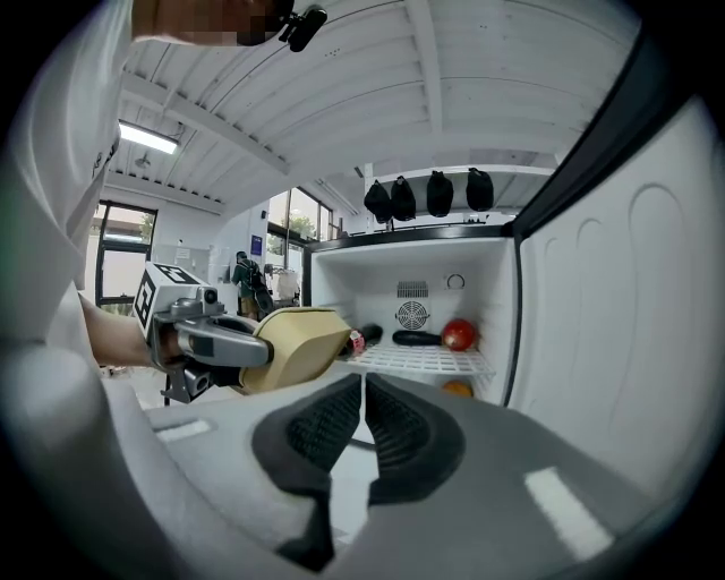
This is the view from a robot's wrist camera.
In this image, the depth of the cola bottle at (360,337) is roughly 40.0 cm.
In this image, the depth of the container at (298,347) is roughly 14.6 cm.
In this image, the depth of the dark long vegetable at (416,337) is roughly 45.6 cm.
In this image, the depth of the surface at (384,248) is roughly 29.9 cm.
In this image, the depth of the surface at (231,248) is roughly 310.6 cm.
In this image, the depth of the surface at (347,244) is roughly 32.7 cm.
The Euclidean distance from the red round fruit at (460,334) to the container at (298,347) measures 37.8 cm.
